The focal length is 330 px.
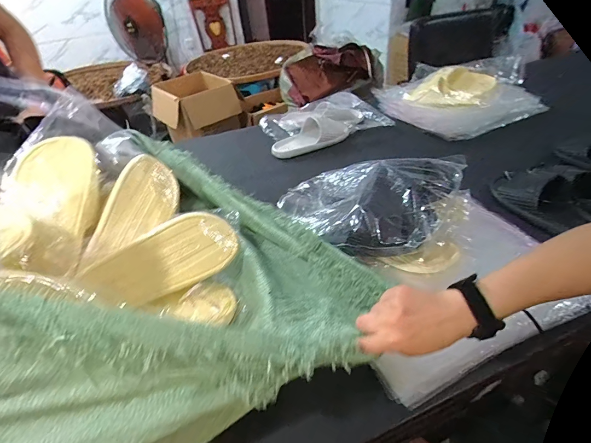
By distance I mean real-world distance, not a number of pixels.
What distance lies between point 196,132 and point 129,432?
2.26 m

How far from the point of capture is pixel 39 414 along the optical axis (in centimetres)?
28.9

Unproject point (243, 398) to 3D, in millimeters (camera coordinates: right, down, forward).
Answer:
(-47, 161, 297)

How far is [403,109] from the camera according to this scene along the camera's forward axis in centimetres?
110.1

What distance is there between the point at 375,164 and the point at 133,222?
17.59 inches

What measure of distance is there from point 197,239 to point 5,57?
0.77m

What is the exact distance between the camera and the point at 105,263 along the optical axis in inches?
18.67

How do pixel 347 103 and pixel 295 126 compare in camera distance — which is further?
pixel 347 103

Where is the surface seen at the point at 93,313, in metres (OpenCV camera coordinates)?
(-0.173, 0.079, 0.279)

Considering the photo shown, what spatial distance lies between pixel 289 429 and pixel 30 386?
0.29 m

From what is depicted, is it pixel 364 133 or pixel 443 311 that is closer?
pixel 443 311

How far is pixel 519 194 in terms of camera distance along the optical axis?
69.7cm

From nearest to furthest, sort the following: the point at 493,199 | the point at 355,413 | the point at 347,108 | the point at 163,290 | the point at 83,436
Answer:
the point at 83,436 → the point at 355,413 → the point at 163,290 → the point at 493,199 → the point at 347,108

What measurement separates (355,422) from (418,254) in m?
0.28

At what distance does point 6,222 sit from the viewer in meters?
0.44

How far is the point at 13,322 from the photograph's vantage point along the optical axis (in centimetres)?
26.1

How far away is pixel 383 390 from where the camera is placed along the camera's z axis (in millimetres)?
429

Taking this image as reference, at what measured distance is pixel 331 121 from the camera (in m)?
1.04

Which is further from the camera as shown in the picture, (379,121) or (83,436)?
(379,121)

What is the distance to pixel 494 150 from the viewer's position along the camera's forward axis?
3.180 feet

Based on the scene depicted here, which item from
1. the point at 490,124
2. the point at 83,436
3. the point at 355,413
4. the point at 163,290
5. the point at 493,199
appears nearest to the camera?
the point at 83,436

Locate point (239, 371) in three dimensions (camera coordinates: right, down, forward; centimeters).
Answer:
(-5.0, 13.4, 29.2)

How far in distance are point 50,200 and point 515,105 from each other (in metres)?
1.23
